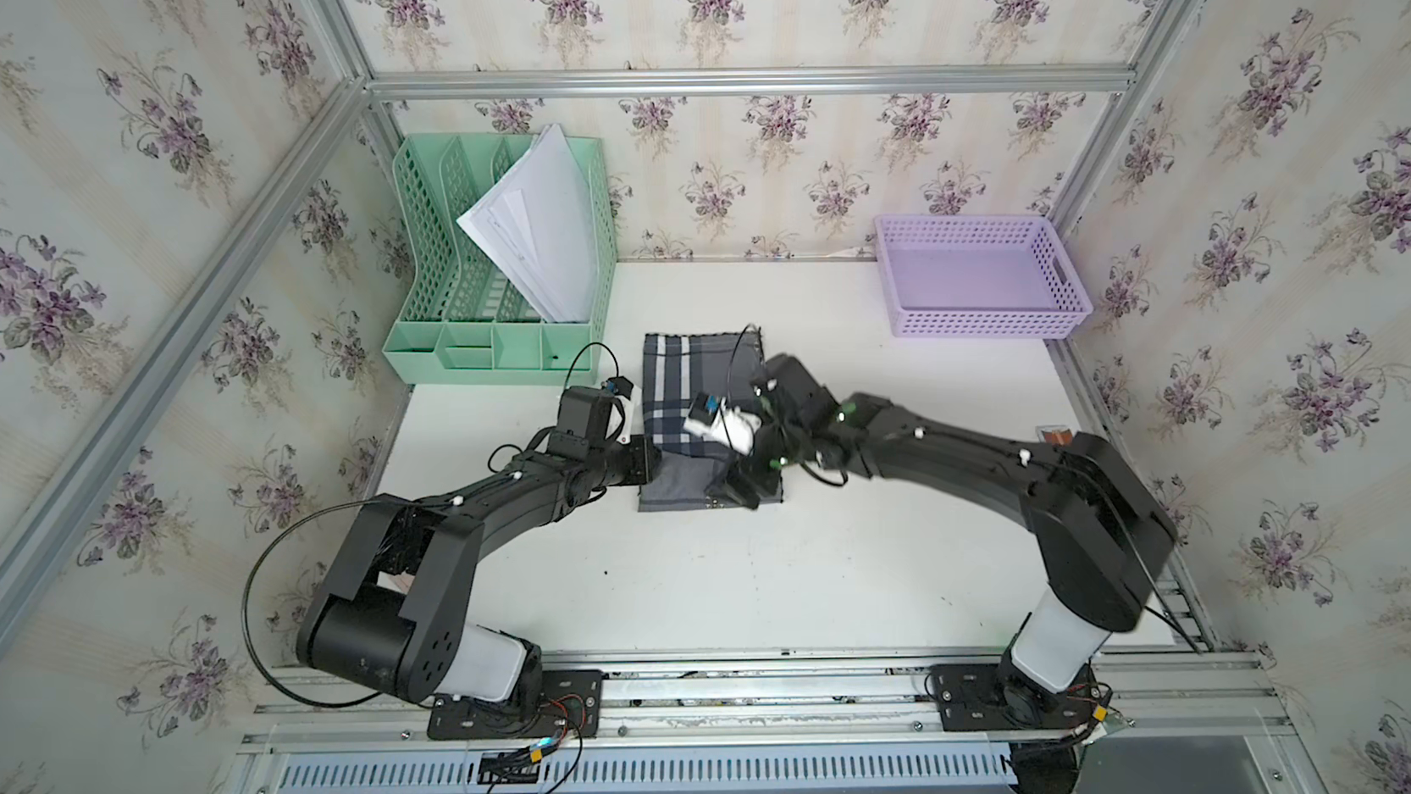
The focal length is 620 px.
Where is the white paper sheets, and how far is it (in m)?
(540, 217), 0.963 m
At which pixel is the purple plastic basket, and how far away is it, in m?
(945, 275), 1.233 m
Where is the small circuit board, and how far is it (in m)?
(521, 765), 0.720 m
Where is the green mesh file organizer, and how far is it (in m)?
(473, 319), 1.123 m
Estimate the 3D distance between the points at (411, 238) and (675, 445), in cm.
57.6
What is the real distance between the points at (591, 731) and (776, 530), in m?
0.339
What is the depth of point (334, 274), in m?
0.922
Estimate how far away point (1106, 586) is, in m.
0.447
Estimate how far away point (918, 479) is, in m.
0.578
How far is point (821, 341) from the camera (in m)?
1.103
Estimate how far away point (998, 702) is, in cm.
73.9
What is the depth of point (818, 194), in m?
1.172
